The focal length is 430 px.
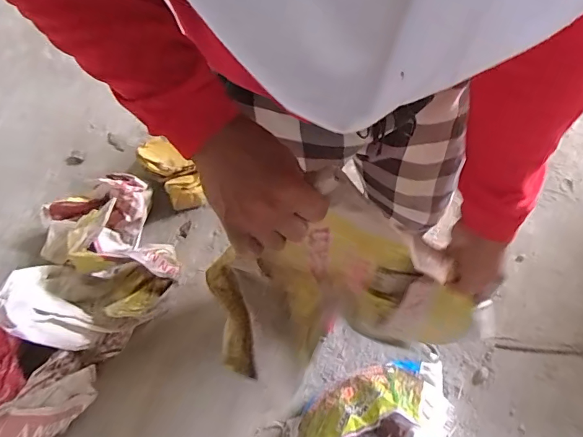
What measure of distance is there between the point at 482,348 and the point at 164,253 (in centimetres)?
81.0

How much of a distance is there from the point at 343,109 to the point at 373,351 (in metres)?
0.94

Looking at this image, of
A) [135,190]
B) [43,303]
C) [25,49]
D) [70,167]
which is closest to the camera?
[43,303]

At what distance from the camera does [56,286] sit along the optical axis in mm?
1150

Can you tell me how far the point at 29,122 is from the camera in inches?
60.76

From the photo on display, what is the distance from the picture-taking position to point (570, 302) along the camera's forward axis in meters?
1.07

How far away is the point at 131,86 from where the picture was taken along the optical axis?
33.7 centimetres

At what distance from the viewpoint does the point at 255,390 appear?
3.606ft

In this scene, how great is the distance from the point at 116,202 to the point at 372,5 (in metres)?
1.11

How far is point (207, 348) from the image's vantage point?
1.18m

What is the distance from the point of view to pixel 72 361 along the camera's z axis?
109.8 cm

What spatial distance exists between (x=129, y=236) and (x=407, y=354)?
80.2 centimetres

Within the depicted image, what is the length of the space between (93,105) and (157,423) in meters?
0.99

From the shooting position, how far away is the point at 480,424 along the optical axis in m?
0.98

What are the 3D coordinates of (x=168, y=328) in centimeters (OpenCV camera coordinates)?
(-31.1, 27.9, 120.6)

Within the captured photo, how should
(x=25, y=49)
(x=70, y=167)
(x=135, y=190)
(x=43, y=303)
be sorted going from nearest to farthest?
(x=43, y=303) → (x=135, y=190) → (x=70, y=167) → (x=25, y=49)

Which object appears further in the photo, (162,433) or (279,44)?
(162,433)

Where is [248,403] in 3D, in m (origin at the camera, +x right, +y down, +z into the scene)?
(-0.095, 0.431, 1.091)

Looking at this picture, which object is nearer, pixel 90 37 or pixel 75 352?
pixel 90 37

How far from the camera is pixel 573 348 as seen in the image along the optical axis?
102.3 centimetres

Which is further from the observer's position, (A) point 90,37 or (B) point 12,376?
(B) point 12,376

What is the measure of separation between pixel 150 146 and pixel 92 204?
9.02 inches

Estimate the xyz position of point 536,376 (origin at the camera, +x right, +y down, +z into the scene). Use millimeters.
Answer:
(582, 373, 1002)
